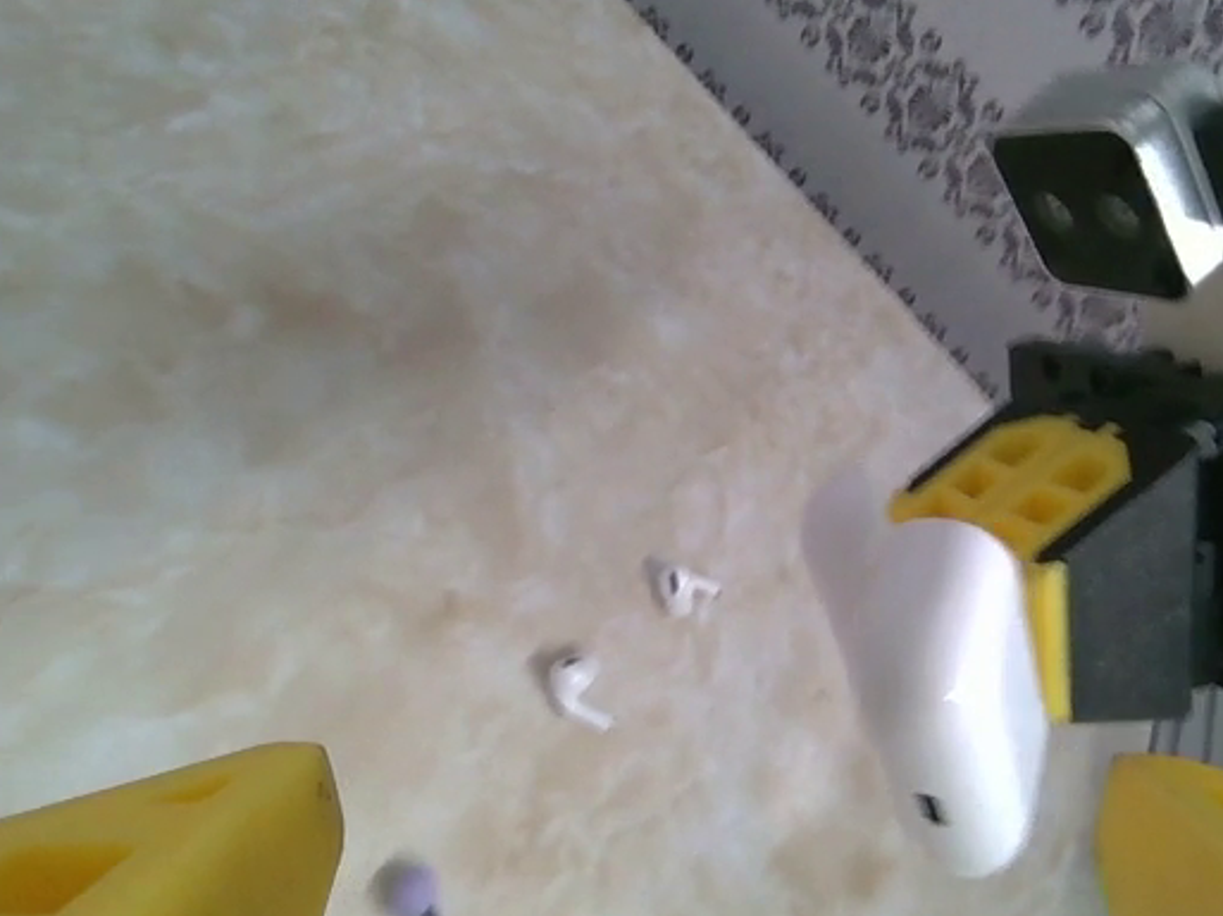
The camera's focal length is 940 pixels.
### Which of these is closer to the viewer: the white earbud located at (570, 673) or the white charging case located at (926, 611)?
Between the white charging case located at (926, 611) and the white earbud located at (570, 673), the nearer to the camera turns out to be the white charging case.

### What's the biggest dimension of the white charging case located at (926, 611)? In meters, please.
The estimate for the length of the white charging case located at (926, 611) is 0.053 m.

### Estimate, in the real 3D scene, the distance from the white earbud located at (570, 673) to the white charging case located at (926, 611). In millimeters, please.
The distance from the white earbud located at (570, 673) to the white charging case located at (926, 611) is 236 mm.

